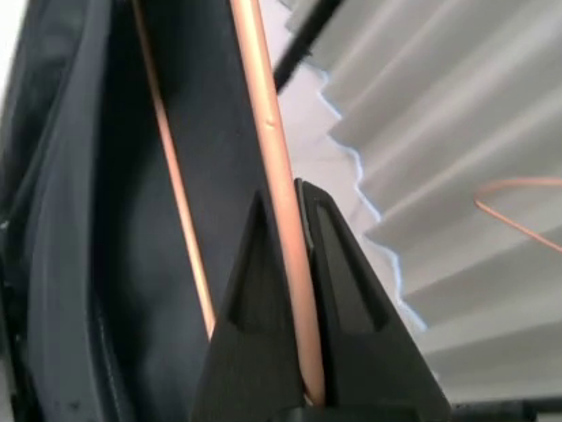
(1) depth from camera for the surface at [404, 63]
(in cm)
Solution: 135.9
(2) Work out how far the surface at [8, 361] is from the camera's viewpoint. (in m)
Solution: 0.348
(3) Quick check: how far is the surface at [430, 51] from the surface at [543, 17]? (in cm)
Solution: 30.8
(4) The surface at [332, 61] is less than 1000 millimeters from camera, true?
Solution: no
